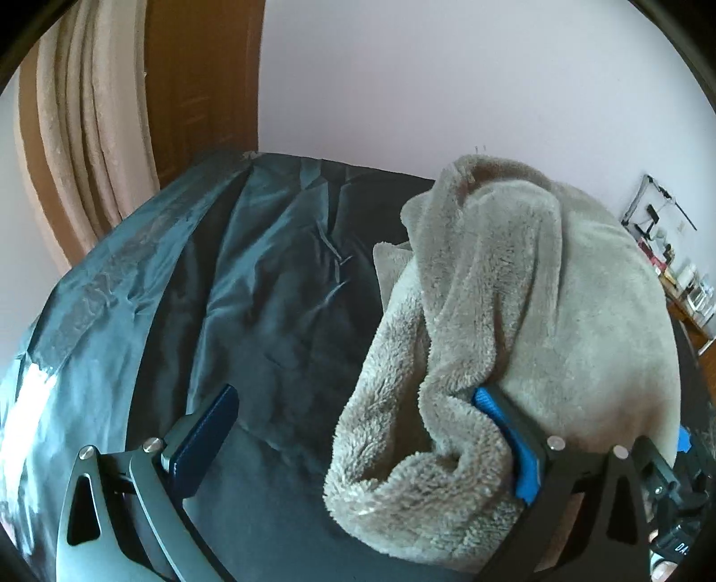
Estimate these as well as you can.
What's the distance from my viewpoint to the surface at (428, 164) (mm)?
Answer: 1137
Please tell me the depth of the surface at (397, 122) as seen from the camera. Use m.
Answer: 1.017
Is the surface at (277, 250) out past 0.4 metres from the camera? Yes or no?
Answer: no
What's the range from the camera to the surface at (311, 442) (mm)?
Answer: 136
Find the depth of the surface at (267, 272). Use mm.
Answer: 213
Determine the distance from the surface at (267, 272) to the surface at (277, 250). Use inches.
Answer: 1.1
